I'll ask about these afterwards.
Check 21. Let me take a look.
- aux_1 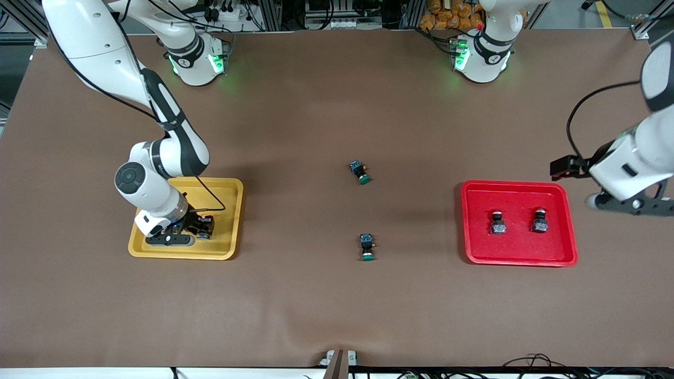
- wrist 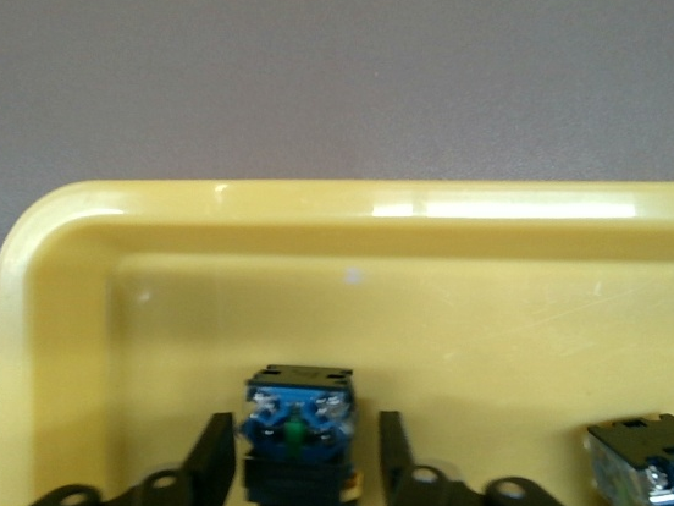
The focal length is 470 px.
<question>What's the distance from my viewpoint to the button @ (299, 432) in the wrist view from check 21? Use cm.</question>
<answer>Approximately 14.2 centimetres.</answer>
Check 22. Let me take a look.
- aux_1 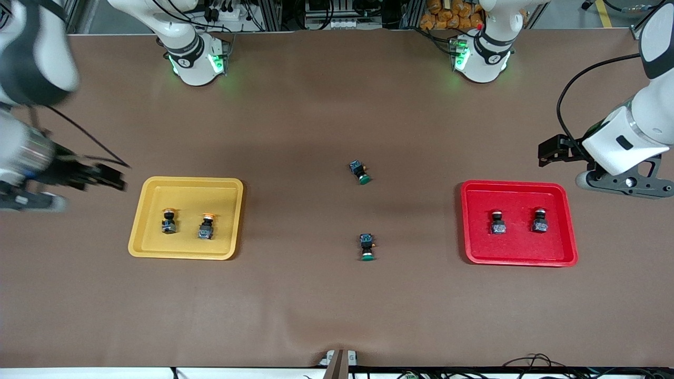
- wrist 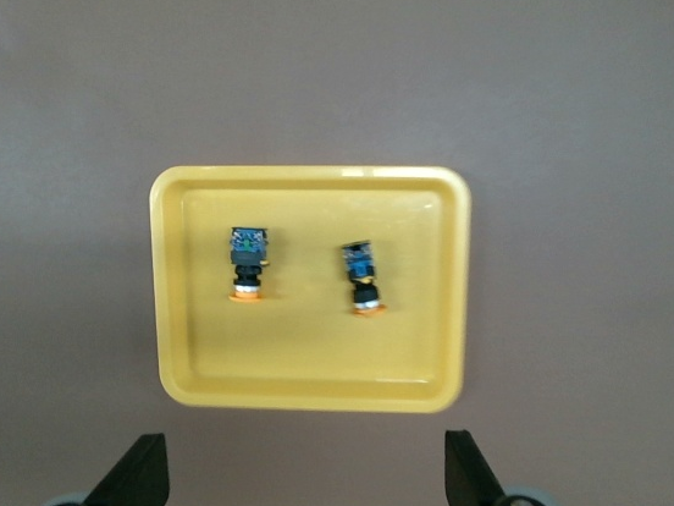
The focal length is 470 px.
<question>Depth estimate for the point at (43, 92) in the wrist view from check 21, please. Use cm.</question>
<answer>Approximately 18.6 centimetres.</answer>
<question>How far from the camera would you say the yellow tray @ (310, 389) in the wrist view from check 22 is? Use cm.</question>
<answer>Approximately 52.8 centimetres.</answer>
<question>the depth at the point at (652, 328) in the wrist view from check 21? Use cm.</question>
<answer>Approximately 16.7 centimetres.</answer>
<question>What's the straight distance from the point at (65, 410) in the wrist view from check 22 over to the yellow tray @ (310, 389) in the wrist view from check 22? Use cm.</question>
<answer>Approximately 30.5 centimetres.</answer>
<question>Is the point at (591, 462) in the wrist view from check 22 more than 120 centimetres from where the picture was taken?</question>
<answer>No.</answer>
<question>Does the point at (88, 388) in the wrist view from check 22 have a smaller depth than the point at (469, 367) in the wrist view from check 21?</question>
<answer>No.</answer>
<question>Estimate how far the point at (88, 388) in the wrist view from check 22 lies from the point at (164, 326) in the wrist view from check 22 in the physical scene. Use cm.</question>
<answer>Approximately 14.2 centimetres.</answer>
